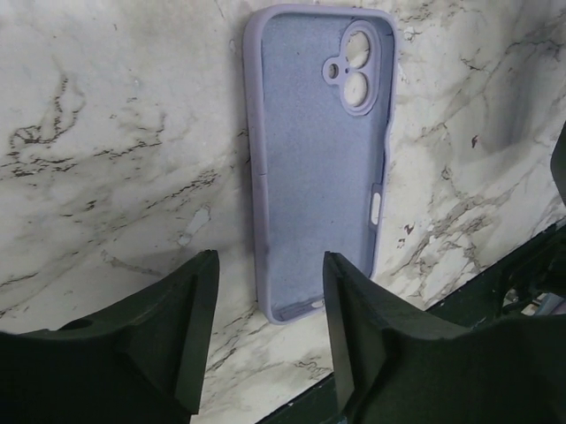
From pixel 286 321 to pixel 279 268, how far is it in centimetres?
3.0

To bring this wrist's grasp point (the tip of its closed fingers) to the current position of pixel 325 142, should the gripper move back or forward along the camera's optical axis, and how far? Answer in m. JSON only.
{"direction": "forward", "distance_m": 0.024}

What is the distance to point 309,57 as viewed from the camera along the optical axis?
0.151m

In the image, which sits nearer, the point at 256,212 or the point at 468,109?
the point at 256,212

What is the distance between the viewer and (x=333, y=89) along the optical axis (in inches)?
6.47

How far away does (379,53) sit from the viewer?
6.67 inches

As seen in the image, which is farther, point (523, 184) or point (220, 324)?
point (523, 184)

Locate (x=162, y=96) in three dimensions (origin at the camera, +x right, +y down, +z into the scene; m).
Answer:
(-0.045, -0.044, 0.125)

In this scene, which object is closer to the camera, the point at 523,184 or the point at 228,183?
the point at 228,183

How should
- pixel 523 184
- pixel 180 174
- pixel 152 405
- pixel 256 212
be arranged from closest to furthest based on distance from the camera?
1. pixel 152 405
2. pixel 180 174
3. pixel 256 212
4. pixel 523 184

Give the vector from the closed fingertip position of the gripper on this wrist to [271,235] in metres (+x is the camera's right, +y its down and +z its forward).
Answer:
(0.000, -0.009, 0.026)

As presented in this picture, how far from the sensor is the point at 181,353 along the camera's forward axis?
95mm

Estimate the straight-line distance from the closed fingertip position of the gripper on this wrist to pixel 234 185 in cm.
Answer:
3.7

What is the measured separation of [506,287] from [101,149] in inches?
15.38

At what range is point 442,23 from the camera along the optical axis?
0.187m

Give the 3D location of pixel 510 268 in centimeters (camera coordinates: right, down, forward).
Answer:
(23.5, 5.4, 35.9)

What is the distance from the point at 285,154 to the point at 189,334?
0.093 m

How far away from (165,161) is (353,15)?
0.331ft

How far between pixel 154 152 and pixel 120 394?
0.298 feet

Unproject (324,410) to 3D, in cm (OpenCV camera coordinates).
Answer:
(2.9, 15.0, 26.6)

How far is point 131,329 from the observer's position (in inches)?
2.67

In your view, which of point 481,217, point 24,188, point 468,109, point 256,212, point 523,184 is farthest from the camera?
point 523,184

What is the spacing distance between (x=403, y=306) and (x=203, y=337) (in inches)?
2.77

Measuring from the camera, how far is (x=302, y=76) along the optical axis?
153mm

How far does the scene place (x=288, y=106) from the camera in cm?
15.5

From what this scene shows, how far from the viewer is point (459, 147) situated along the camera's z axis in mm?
237

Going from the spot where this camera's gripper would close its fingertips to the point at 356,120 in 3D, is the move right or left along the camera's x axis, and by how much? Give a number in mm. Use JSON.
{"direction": "right", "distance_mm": 43}
